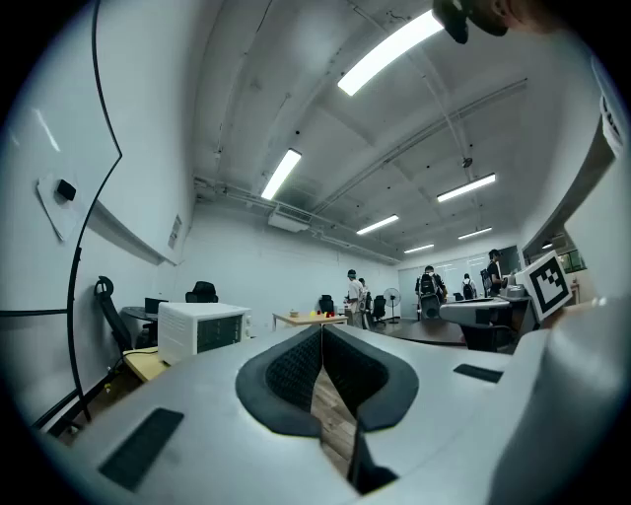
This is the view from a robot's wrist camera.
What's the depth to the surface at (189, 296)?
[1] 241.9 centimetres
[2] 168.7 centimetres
[2] 168.7 centimetres
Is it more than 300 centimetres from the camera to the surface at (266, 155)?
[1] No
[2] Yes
[1] No
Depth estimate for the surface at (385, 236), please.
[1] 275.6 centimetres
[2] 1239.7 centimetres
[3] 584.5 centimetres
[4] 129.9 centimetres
[3] 584.5 centimetres
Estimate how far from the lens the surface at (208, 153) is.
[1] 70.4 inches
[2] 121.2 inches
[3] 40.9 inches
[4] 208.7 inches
[1] 70.4 inches
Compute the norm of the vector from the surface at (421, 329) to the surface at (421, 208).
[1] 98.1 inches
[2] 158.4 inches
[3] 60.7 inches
[2] 158.4 inches
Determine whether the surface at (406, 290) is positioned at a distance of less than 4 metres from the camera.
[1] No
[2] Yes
[1] No
